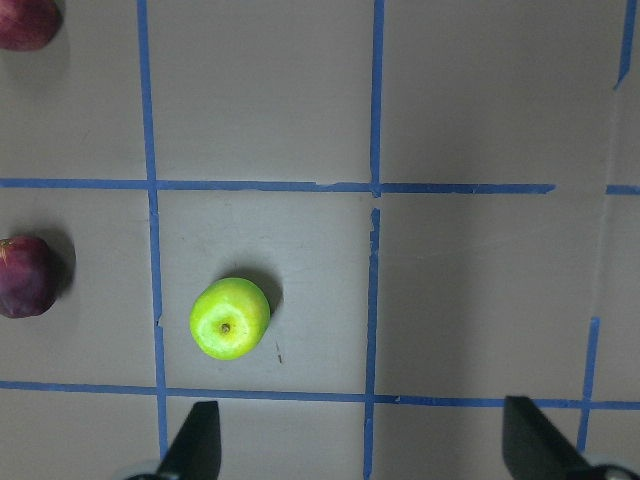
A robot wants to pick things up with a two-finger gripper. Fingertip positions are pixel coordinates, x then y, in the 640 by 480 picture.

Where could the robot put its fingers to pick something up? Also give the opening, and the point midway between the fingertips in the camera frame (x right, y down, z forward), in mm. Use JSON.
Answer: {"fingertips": [[196, 288], [266, 340]], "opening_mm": 90, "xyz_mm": [-94, 75, 478]}

